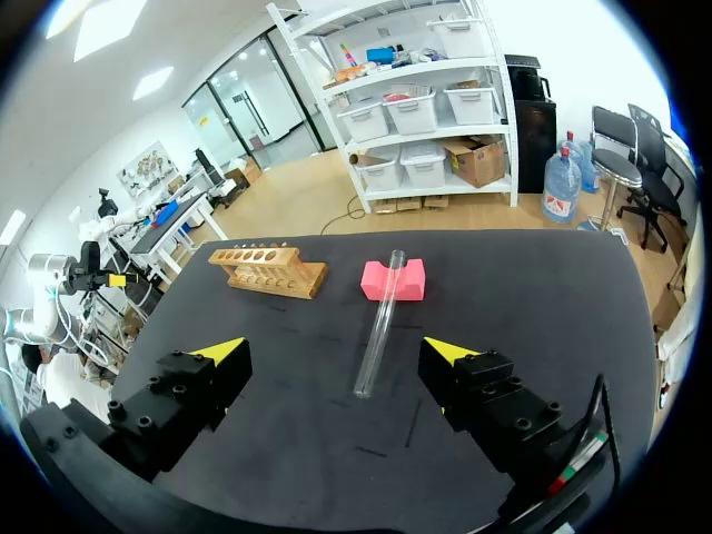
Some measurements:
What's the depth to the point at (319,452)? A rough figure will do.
Maybe 0.20 metres.
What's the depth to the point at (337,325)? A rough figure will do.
Maybe 0.33 metres.
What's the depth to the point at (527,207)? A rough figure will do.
Maybe 1.22 metres.
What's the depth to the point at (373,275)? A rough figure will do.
Maybe 0.32 metres.
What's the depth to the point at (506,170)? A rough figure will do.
Maybe 1.27 metres.
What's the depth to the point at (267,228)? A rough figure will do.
Maybe 2.40 metres.
